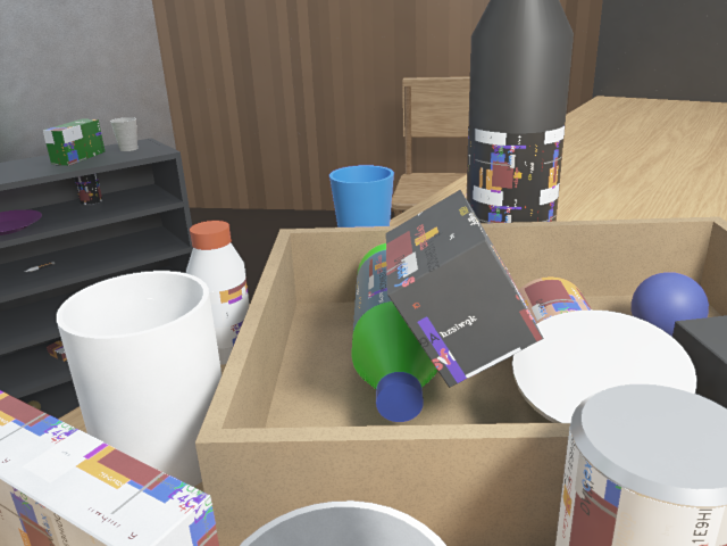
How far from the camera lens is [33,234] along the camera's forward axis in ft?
5.645

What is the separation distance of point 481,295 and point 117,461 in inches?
8.00

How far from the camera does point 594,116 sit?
4.458 ft

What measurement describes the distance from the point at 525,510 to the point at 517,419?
112 millimetres

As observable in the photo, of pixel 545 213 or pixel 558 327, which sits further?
pixel 545 213

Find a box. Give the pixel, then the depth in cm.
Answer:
[456,291], 35.4 cm

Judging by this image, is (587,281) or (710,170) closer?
(587,281)

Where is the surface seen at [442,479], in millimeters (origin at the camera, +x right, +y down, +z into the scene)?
(40, 105, 322)

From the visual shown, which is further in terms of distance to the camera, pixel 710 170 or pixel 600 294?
pixel 710 170

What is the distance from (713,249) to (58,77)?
208.9 centimetres

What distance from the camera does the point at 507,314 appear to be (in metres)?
0.358

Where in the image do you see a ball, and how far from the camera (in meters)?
(668, 300), 0.490 meters

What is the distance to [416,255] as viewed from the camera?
15.15 inches

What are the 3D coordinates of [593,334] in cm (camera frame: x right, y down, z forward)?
(14.9, 4.0, 41.1)

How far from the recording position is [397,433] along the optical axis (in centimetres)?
31.6

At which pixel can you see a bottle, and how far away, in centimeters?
[386,345], 42.9 centimeters

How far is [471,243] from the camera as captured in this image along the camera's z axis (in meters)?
0.348

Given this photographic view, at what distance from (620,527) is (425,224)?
23.2cm

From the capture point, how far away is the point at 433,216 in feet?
1.419

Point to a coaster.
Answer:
[596, 361]

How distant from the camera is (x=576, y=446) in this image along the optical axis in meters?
0.258
